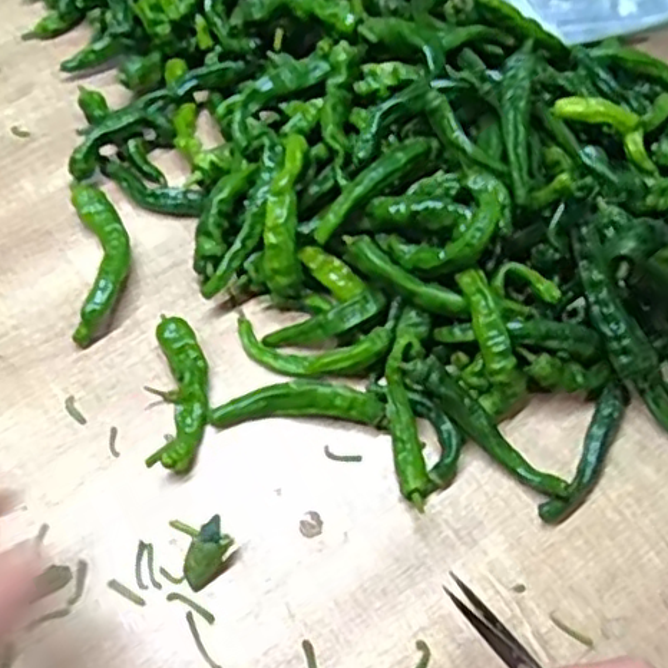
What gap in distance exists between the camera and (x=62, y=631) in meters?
0.538

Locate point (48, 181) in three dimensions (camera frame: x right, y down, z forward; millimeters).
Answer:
(-249, -133, 732)

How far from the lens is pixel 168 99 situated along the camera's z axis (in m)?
0.747

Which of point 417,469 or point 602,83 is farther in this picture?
point 602,83

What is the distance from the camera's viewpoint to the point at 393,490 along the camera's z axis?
58.8 centimetres

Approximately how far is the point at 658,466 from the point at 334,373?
0.246 metres

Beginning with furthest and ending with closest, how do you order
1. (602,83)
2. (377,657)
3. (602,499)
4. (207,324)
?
(602,83) > (207,324) > (602,499) > (377,657)

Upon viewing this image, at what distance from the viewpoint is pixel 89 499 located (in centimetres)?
58.4

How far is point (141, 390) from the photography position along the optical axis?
629 millimetres

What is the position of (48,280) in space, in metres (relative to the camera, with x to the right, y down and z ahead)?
(-0.233, -0.044, 0.682)

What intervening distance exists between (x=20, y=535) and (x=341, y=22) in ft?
1.555

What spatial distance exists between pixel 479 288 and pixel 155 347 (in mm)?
251

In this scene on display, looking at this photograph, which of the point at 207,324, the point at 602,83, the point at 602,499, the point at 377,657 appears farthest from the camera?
the point at 602,83

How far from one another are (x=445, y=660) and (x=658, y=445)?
0.224m

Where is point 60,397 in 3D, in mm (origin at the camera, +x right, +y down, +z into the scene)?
(-204, 48, 625)

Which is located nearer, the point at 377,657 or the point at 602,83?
the point at 377,657

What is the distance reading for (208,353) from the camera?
64.7cm

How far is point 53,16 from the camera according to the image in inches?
32.41

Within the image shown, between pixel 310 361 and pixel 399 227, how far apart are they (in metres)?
0.121

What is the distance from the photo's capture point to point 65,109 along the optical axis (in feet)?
2.549

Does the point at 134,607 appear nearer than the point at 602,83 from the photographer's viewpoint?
Yes

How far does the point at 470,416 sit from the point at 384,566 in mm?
120

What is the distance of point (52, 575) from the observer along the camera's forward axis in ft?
1.789
